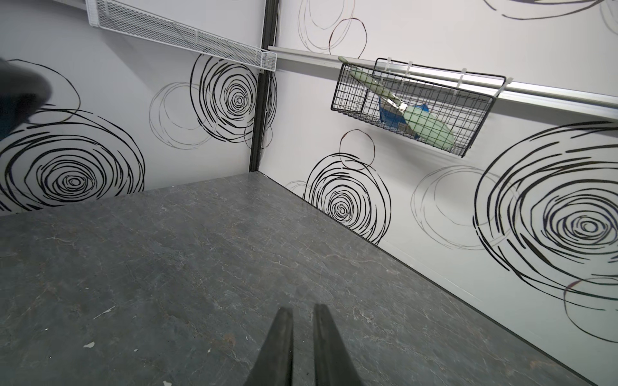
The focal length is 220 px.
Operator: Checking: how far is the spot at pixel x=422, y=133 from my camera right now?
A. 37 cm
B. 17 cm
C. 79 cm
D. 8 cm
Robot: A. 37 cm
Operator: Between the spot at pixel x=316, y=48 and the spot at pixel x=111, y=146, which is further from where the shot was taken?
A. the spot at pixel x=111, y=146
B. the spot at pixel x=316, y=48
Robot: B. the spot at pixel x=316, y=48
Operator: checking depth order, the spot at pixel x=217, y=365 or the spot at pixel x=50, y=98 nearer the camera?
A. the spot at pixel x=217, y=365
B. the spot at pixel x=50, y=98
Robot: A. the spot at pixel x=217, y=365
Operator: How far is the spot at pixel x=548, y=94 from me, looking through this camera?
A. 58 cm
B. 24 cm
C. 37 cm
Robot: C. 37 cm
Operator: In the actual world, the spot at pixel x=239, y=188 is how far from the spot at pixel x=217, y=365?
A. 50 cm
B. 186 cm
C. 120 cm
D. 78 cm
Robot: A. 50 cm
